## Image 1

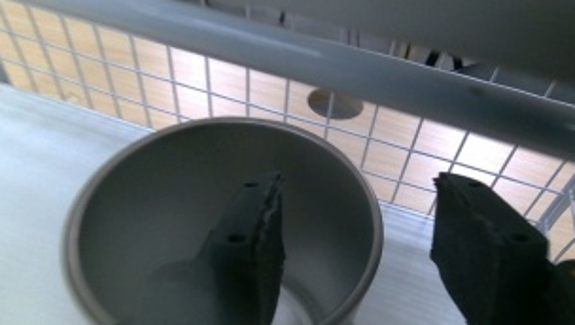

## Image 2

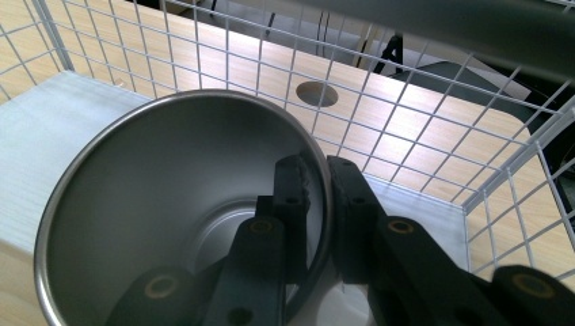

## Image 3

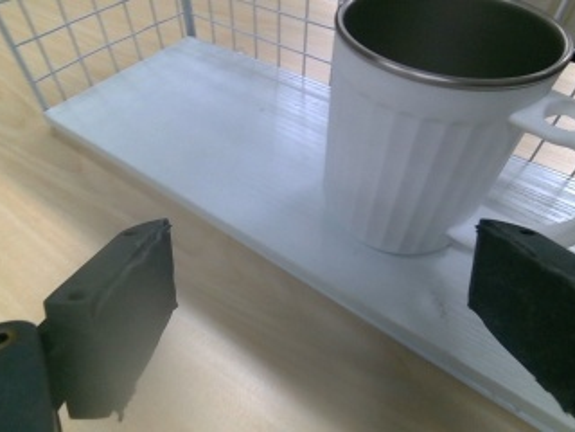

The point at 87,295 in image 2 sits 95 millimetres from the camera.
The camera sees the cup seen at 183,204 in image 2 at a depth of 166 millimetres.
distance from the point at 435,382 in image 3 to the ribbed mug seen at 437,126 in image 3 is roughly 115 millimetres
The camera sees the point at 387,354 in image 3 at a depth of 185 millimetres.
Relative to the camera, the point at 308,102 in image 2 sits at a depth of 332 millimetres.
